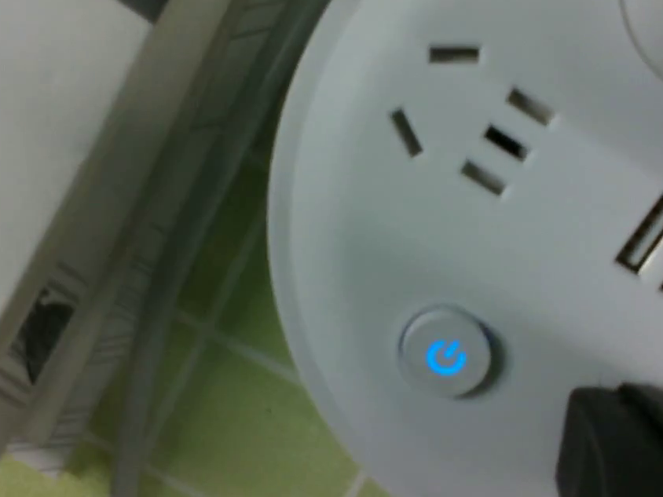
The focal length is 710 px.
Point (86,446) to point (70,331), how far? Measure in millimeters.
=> 43 mm.
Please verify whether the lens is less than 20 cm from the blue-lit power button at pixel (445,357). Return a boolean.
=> True
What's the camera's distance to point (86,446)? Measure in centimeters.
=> 17 cm.
